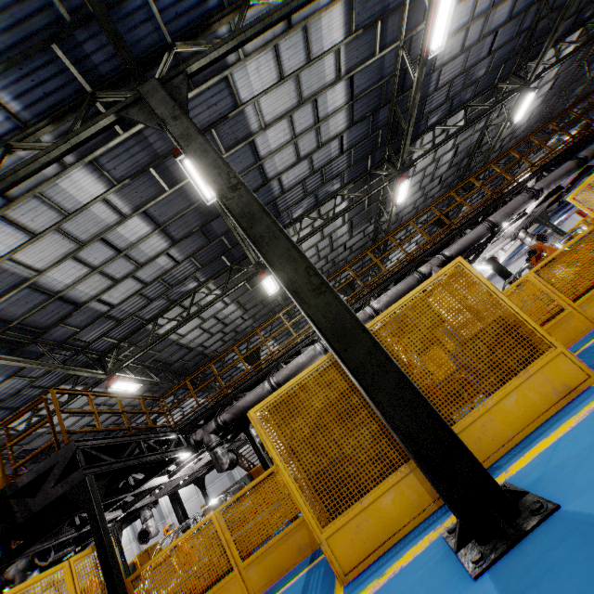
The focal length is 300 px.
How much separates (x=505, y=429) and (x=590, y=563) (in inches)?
87.3

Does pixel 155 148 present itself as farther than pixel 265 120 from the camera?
No

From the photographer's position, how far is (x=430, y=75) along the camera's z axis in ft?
36.9

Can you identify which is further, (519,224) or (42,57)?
(519,224)

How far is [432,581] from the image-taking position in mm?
2465

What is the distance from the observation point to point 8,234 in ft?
23.5

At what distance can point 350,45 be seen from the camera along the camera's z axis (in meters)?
8.55

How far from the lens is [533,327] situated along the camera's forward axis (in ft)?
13.4

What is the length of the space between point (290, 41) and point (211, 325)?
497 inches

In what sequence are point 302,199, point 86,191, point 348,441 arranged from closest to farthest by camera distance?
point 348,441, point 86,191, point 302,199

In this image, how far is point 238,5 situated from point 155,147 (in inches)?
141

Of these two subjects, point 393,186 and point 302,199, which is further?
point 393,186

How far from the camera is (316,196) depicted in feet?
42.1

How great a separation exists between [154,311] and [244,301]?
491 centimetres

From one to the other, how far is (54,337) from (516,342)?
13.2 m

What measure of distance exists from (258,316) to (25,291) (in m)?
11.7

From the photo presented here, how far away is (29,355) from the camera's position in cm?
1038

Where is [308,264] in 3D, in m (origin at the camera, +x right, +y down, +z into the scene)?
(0.14, -0.40, 3.56)

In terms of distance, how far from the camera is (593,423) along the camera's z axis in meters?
2.91

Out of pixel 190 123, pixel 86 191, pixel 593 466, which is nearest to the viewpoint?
pixel 593 466

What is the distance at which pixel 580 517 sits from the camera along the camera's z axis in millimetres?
2035

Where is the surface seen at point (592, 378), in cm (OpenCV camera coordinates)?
(372, 102, 373)

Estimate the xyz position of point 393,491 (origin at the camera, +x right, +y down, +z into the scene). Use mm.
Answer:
(1190, 2408, 3678)
